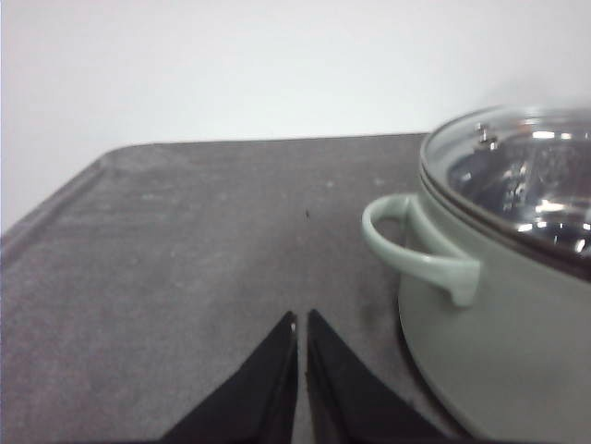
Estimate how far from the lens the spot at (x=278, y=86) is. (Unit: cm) roughly 70.5 cm
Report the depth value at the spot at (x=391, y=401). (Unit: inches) roughly 3.1 in
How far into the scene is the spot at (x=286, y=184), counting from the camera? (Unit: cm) roughly 57.4 cm
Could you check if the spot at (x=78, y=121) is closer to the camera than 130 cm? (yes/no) yes
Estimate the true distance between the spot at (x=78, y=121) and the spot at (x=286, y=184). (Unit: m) roughly 0.423 m
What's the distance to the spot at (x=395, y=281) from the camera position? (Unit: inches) roughly 14.7 in
